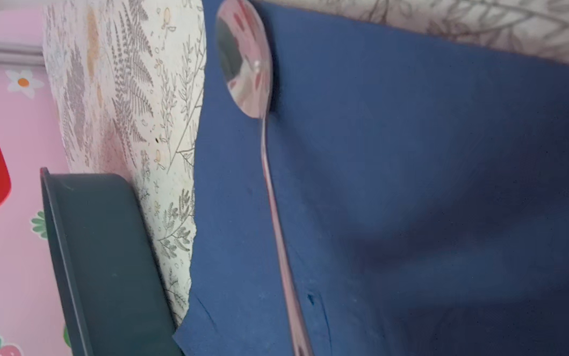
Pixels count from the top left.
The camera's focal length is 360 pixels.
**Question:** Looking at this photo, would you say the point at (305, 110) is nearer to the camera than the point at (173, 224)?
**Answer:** Yes.

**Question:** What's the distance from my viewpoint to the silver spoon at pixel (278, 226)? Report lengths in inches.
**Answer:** 5.3

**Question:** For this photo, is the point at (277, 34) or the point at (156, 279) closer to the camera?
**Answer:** point at (277, 34)

